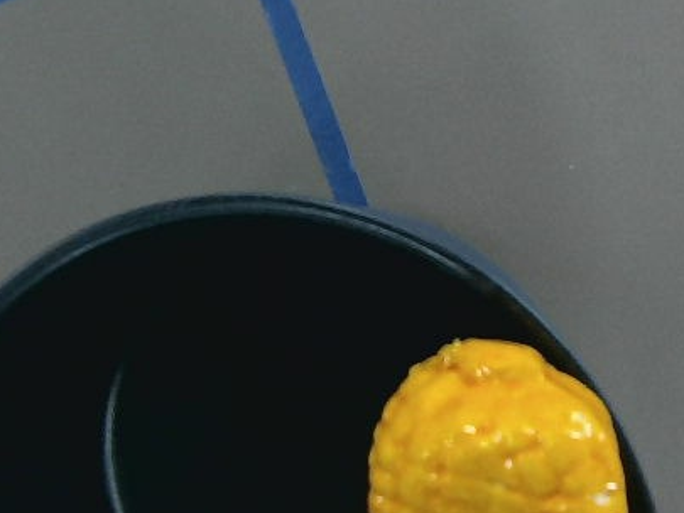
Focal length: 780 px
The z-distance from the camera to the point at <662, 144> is 233 millimetres.
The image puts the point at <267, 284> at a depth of 243 millimetres.
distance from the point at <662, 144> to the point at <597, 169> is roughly 22 millimetres
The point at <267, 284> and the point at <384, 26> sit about 91 millimetres from each other.
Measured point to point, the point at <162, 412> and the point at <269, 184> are 80 millimetres apart.
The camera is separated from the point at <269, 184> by 262 millimetres.
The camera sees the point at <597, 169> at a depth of 239 millimetres.
